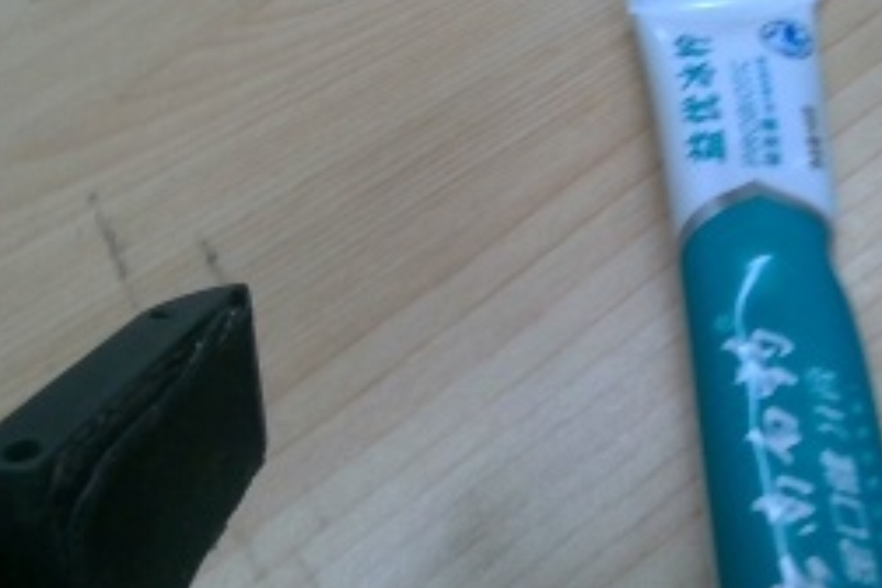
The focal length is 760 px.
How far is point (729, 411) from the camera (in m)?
0.14
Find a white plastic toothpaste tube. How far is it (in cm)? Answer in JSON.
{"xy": [810, 558], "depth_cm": 12.1}
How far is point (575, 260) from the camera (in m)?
0.17
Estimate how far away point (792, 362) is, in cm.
13.7
